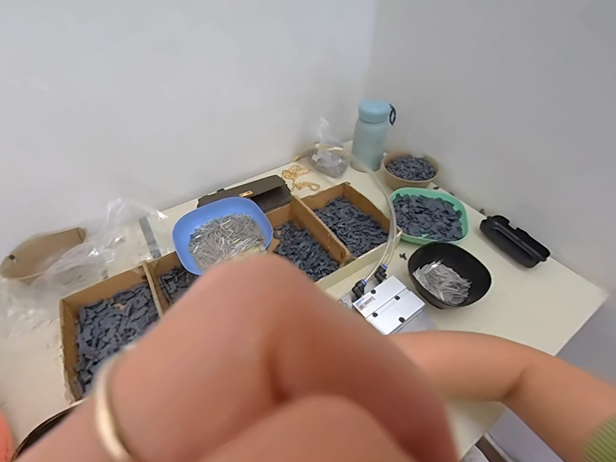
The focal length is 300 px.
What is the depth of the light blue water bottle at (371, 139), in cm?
66.2
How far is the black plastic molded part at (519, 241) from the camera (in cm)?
52.9
